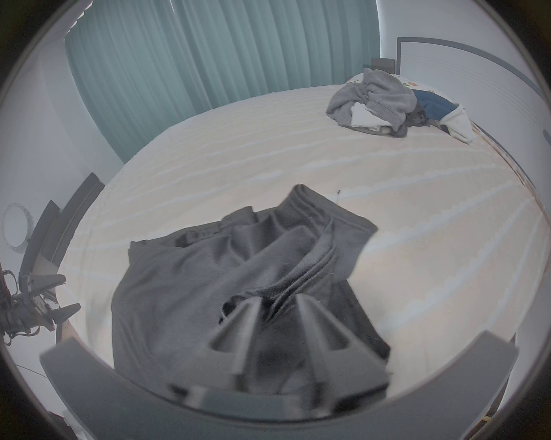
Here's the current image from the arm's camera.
Please tell me the depth of point <245, 239> as seen from the camera. (Unit: centimetres)
around 17.5 centimetres

Compute the depth of point <366, 280> in camera coordinates. (Unit: centimetres)
around 12.1 centimetres

is point <210, 224> further away than 8.9 centimetres from cam
Write 1 for yes and 0 for no.
1

